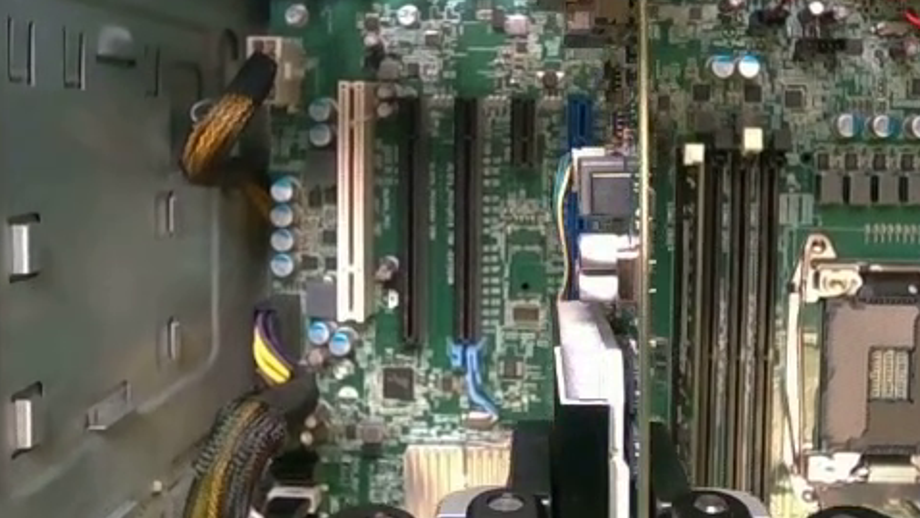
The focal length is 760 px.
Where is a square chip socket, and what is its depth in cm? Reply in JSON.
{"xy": [894, 366], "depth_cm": 27.8}
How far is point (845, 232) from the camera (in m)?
0.277
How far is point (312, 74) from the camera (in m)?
0.282
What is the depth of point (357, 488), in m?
0.286
